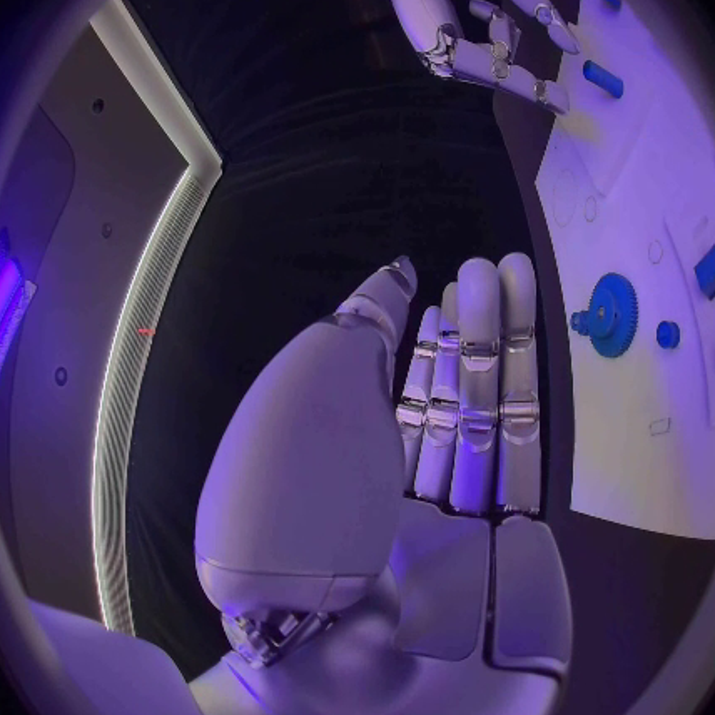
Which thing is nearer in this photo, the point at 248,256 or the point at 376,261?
the point at 376,261

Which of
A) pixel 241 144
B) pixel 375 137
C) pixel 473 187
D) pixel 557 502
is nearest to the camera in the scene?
pixel 557 502

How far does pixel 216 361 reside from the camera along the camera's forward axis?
0.906 meters

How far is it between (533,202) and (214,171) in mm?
2047

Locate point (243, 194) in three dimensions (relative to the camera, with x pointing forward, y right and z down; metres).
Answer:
(1.146, -0.696, -0.786)

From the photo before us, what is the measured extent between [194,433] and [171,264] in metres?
0.923

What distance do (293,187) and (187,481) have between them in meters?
1.242

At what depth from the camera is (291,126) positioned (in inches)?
43.83

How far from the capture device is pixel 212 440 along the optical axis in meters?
0.832

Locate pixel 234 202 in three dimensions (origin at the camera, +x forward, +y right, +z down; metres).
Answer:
(1.158, -0.755, -0.754)

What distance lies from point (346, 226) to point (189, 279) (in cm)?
100.9

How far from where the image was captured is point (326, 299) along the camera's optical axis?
783mm

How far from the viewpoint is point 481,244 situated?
25.19 inches

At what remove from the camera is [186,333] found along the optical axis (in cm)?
102.1

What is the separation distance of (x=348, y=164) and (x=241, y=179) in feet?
2.638

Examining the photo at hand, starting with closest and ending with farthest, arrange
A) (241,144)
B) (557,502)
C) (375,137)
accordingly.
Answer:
(557,502) < (375,137) < (241,144)

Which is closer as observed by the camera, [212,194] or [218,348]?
[218,348]

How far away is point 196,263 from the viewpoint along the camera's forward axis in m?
1.139

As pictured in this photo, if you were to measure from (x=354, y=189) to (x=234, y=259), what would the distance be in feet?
2.119

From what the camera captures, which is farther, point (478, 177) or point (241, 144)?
point (241, 144)

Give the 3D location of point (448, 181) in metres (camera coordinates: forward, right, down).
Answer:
(0.730, 0.342, -0.545)

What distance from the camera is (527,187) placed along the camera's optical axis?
0.302 m

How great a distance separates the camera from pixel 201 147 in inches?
49.40
